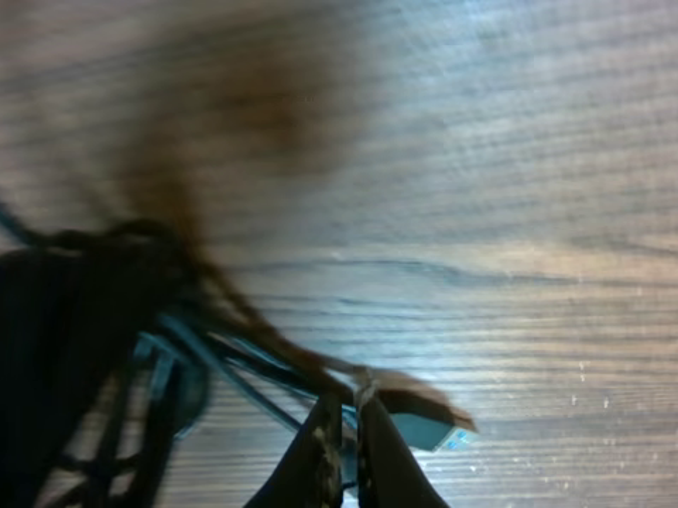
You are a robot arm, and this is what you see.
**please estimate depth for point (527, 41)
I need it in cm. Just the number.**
12.1

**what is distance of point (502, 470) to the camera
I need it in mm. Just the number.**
183

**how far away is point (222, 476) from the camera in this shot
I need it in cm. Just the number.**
18.1

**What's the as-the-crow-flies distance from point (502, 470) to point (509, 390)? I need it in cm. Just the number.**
4.1

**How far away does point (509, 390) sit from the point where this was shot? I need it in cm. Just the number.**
16.7

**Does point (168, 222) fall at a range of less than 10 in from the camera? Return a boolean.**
True

